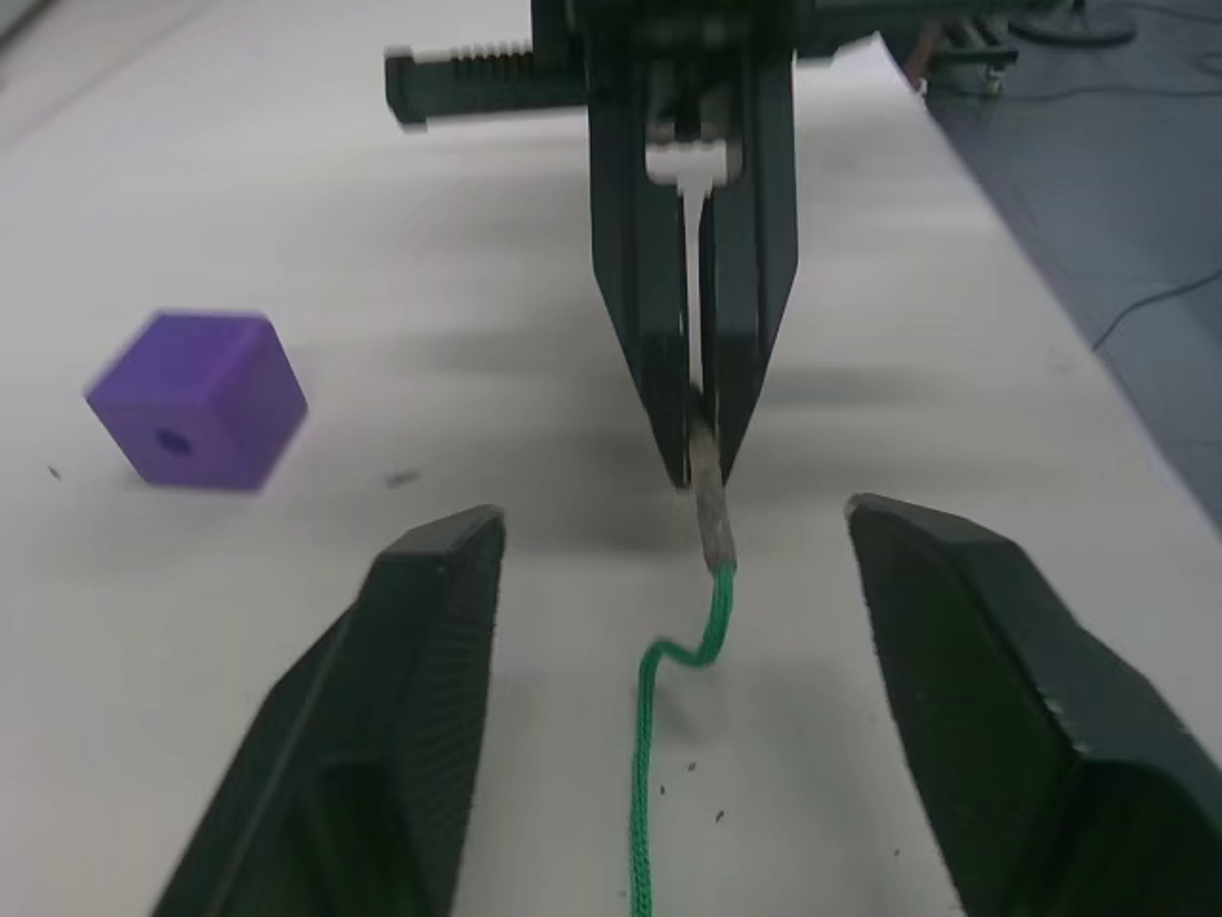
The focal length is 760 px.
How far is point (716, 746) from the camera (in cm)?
11.9
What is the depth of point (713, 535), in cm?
12.1
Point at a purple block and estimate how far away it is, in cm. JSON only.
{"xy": [197, 400], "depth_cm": 15.0}
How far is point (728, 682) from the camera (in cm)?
12.5
